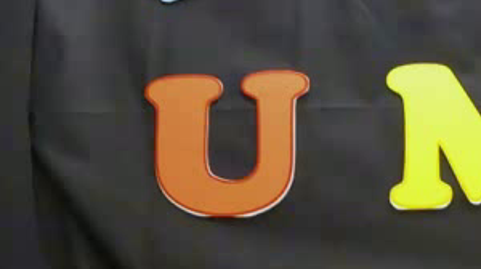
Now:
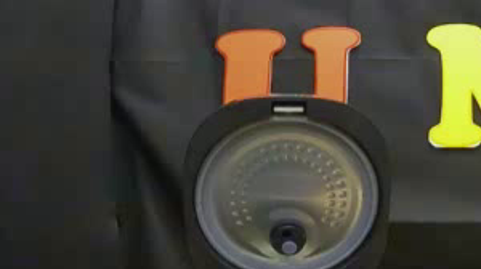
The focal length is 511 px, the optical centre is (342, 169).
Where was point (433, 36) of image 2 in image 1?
[394, 77]
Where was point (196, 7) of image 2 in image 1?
[124, 48]
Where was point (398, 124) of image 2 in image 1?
[354, 183]
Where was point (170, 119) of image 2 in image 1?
[99, 178]
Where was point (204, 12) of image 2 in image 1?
[133, 53]
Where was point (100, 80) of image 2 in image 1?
[22, 134]
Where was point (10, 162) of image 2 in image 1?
out of view
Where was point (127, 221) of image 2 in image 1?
out of view
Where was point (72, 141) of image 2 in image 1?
out of view
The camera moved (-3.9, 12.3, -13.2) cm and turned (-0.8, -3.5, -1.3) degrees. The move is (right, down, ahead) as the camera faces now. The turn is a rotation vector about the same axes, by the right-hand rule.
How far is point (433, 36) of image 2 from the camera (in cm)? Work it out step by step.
In image 1: (394, 77)
Lens distortion: too large to triangulate
Estimated depth: about 106.7 cm
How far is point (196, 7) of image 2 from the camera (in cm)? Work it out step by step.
In image 1: (124, 48)
Lens distortion: too large to triangulate
Estimated depth: about 112.2 cm
